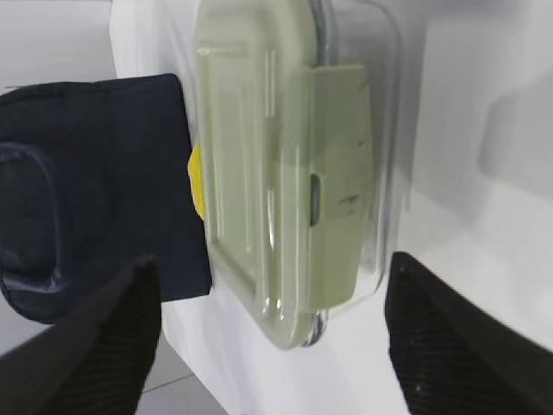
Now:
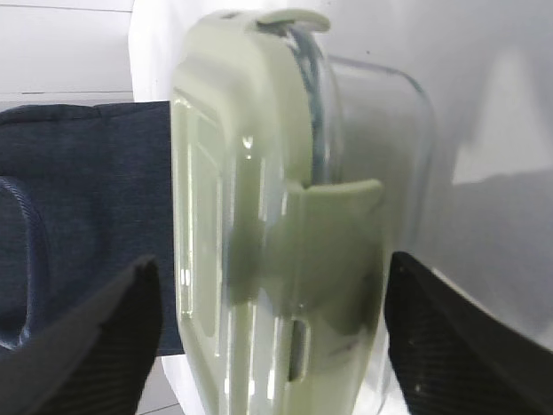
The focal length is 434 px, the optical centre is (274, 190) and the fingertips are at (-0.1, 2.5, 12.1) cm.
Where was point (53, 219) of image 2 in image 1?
[72, 180]
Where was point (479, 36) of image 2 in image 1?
out of view
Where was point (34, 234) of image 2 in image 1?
[58, 191]
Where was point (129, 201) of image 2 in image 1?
[134, 164]
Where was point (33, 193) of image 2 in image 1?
[52, 158]
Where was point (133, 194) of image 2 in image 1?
[137, 157]
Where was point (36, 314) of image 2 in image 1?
[65, 260]
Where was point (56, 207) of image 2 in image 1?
[73, 170]
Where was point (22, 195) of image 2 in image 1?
[43, 159]
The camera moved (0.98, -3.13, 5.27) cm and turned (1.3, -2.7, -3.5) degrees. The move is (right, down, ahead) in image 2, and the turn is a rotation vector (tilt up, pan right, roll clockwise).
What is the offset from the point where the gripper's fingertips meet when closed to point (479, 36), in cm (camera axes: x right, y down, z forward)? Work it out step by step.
Same point in image 1: out of view, so can't triangulate
Depth: about 11.6 cm
Right of the camera = (x - centre x) * depth / focal length = (479 - 274) * 11.6 / 434 = 5.5 cm
Down from the camera = (y - centre y) * depth / focal length = (36 - 190) * 11.6 / 434 = -4.1 cm
Offset = (right, down, depth) - fingertips = (5.5, -4.1, 11.6) - (-0.1, 2.5, 12.1) = (5.6, -6.6, -0.5) cm
If I closed now, would that point be between the fingertips? no
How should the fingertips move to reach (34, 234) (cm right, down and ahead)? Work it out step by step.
Same point in image 1: (58, 191)
Lens distortion: small
With the camera's turn undone = (58, 191) rotated by (-1.3, 2.7, 3.5) degrees = (83, 188)
Disparity in x = 83 - 34 = 49 px
Pixels from centre = 83 - 274 = -191 px
Depth = (focal length * move right - pixels from centre * move ahead) / disparity = (434 * 0.98 - (-191) * 5.27) / 49 = (425.32 - (-1006.57)) / 49 = 1431.89 / 49 = 29.2 cm
Right of the camera: about -16.0 cm
Down from the camera: about 2.9 cm
Offset = (right, down, depth) - fingertips = (-16.0, 2.9, 29.2) - (-0.1, 2.5, 12.1) = (-15.9, 0.4, 17.1) cm
If I closed now, would that point be between the fingertips? no
